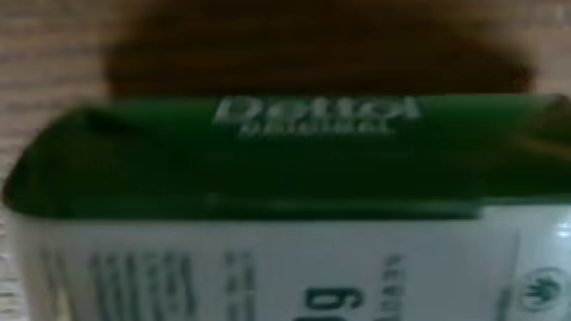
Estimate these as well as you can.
The spot at pixel (88, 149) is how far from the camera?
63 millimetres
What's the depth to the spot at pixel (173, 108)?
69 millimetres
Report the depth value at the spot at pixel (506, 198).
54 millimetres
